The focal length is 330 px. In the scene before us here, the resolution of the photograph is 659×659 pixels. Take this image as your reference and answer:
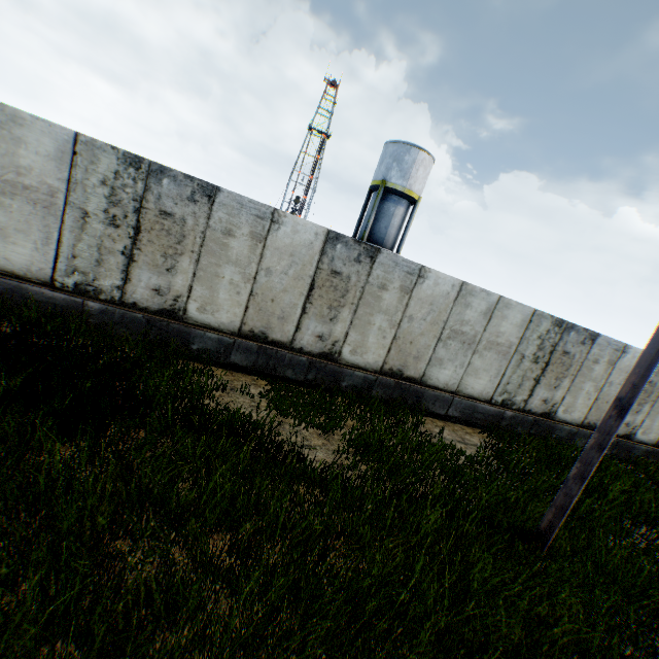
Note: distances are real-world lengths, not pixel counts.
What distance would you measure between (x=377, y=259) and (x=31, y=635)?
7.31 meters

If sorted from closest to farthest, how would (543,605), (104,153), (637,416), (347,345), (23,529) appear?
1. (23,529)
2. (543,605)
3. (104,153)
4. (347,345)
5. (637,416)

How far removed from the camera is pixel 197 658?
2.42 meters

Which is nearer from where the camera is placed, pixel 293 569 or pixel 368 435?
pixel 293 569

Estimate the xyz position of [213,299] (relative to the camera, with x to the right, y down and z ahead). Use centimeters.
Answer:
(-254, -67, 721)

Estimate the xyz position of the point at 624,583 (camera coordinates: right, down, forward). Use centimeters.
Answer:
(438, 377, 489)

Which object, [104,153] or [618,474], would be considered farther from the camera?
[618,474]

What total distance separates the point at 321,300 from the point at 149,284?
3.67 meters

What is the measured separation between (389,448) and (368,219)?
71.6ft

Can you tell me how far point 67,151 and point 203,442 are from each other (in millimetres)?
5828

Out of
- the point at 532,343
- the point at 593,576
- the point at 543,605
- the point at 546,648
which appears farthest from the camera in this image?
the point at 532,343

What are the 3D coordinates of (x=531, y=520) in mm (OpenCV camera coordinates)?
(3483, 3288, 5672)

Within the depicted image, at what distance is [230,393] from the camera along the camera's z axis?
22.0 feet

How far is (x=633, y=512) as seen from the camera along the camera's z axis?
7.17m

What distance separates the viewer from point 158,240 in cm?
667

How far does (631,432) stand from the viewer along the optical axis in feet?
36.8

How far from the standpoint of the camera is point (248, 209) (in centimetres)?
685

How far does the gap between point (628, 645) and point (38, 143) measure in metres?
11.7

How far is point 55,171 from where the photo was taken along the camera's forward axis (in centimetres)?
602

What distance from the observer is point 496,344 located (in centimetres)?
906

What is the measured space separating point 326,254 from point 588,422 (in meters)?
10.2

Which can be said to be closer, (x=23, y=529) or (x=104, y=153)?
(x=23, y=529)

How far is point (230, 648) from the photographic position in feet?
8.25
